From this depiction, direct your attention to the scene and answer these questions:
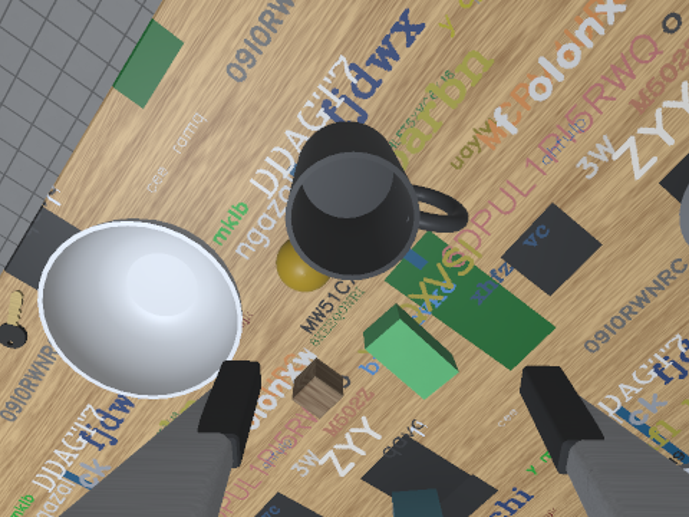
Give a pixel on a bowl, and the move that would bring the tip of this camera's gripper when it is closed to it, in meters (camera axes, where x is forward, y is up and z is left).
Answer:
(141,308), offset (0.268, -0.008, 0.160)

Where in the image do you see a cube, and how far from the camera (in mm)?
(317, 388), 399 mm

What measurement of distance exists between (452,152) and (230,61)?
155 millimetres

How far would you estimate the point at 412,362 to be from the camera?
0.396m

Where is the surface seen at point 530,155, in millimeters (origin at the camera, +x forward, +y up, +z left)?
(364, 69, -126)

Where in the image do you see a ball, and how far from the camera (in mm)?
(297, 270), 349 mm

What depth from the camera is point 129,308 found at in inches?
15.54

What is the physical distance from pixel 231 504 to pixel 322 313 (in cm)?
20.8

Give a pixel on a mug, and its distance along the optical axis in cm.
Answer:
[359, 204], 37.0 cm

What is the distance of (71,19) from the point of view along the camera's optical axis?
87.9 cm

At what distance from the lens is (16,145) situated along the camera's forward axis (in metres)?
0.954

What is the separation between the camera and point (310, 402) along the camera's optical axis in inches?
15.89

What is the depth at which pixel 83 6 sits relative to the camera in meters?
0.872

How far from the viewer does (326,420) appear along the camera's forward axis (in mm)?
444

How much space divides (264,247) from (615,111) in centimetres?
25.3

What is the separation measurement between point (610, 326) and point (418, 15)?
272mm

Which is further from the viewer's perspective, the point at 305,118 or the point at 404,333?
the point at 404,333

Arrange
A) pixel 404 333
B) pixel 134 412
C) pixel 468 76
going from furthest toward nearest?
pixel 134 412 → pixel 404 333 → pixel 468 76

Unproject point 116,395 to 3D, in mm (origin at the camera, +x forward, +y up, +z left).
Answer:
(430, -110, 182)

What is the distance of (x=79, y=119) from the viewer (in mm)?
940

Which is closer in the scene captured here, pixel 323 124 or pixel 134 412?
pixel 323 124

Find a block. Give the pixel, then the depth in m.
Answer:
[409,352], 0.392 m

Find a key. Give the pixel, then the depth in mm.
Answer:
(12, 323), 399 mm
